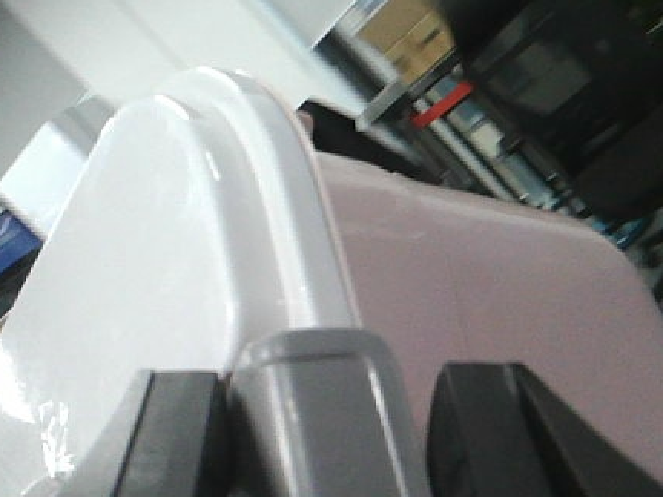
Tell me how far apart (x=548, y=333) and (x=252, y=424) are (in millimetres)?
131

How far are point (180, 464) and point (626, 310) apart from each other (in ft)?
0.646

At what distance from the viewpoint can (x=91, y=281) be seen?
0.186 meters

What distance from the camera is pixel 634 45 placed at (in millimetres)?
2005

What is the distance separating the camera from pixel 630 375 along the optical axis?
23.3cm

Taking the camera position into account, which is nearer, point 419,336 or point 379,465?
point 379,465

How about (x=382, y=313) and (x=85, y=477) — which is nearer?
(x=85, y=477)

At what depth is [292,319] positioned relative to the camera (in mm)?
126

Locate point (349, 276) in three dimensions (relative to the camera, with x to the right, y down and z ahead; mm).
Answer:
(3, 5, 135)

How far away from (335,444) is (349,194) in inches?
3.37

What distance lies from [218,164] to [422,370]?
66 mm

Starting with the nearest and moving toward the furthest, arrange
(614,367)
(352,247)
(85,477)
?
(85,477), (352,247), (614,367)

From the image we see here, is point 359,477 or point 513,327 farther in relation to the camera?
point 513,327

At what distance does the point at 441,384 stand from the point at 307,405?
0.75 inches

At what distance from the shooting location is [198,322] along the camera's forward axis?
0.136 m

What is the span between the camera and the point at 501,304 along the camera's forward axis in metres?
0.203

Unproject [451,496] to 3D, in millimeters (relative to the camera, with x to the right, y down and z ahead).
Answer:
(14, 29, 92)

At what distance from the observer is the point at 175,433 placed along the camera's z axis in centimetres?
9.3

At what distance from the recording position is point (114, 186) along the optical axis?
0.187 m

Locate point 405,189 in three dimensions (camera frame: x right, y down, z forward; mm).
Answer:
(19, -15, 195)

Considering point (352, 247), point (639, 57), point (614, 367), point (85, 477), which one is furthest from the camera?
point (639, 57)

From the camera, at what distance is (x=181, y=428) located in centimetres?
9.4

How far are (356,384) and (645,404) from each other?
6.26 inches
